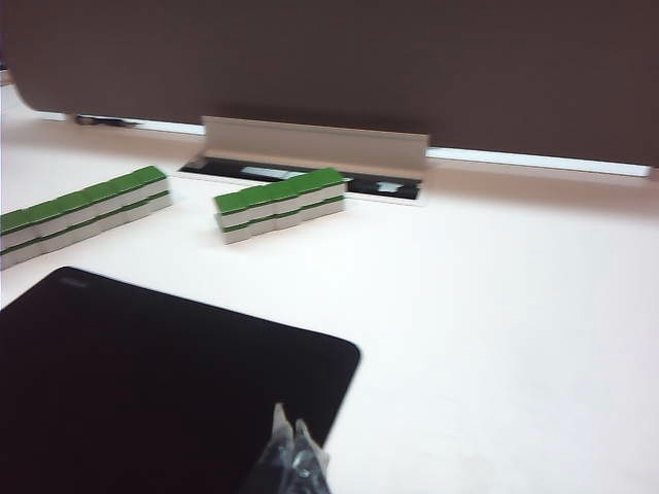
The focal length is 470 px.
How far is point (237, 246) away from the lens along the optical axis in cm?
56.3

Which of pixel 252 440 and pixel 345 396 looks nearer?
pixel 252 440

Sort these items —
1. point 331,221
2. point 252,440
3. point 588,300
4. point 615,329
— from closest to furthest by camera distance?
1. point 252,440
2. point 615,329
3. point 588,300
4. point 331,221

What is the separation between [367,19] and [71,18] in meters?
0.49

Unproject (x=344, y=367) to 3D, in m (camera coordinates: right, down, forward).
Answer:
(0.008, 0.106, 0.406)

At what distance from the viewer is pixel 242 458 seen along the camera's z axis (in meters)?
0.34

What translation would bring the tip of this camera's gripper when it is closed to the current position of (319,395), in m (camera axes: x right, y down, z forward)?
(-0.004, 0.086, 0.288)

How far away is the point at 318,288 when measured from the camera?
19.49 inches

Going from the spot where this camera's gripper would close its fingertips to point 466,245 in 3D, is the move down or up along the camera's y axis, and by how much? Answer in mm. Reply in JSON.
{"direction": "up", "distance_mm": 37}

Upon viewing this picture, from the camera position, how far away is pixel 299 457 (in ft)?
0.28

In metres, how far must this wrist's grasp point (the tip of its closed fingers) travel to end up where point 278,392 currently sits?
0.30

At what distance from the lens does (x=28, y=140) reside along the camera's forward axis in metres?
0.85

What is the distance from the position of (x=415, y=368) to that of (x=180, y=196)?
0.43 meters

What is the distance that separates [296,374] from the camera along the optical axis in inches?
15.82

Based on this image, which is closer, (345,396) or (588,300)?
(345,396)

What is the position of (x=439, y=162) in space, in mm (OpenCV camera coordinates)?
(162, -131, 732)

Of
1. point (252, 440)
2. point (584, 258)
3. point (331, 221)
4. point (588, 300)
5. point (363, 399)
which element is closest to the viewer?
point (252, 440)

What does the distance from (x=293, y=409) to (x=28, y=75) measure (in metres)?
0.84

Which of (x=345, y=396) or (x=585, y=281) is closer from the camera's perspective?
(x=345, y=396)

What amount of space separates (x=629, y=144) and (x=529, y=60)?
18.2 cm

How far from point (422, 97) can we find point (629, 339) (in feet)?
1.35

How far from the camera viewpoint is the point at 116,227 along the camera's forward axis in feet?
1.98

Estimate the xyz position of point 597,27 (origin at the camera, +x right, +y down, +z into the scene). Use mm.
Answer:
(313, -261, 561)

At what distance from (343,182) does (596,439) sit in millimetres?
385

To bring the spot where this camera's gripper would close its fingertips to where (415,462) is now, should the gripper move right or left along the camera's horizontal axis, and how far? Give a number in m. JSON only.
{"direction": "right", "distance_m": 0.066}

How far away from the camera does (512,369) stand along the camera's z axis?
0.40 m

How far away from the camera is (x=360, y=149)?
0.71m
